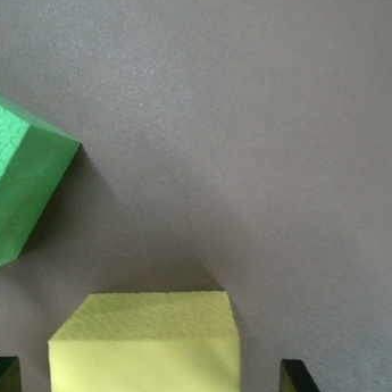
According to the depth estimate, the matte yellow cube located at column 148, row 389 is 13.7 cm from the camera.
